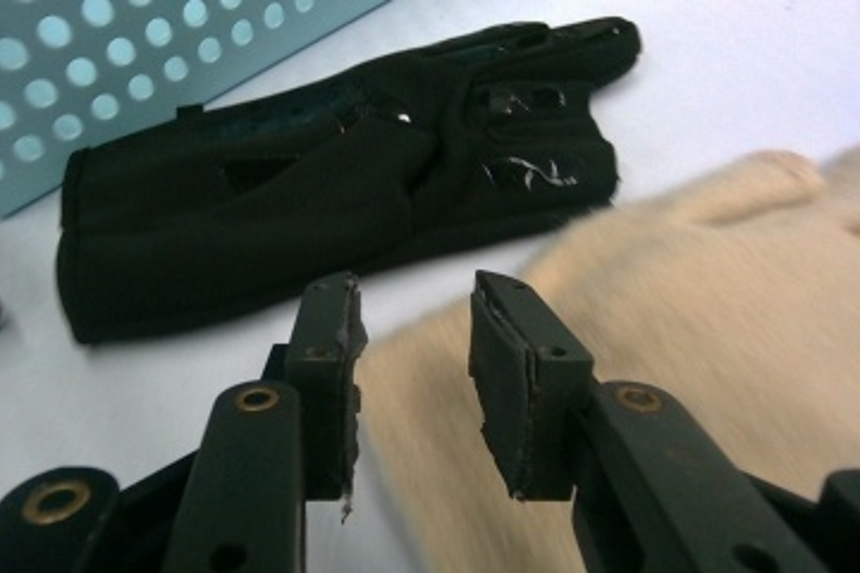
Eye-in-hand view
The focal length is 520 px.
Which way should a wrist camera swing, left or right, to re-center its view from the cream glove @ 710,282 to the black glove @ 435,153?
Left.
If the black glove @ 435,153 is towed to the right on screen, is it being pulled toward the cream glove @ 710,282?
Yes.
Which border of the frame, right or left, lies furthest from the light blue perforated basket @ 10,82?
Right.
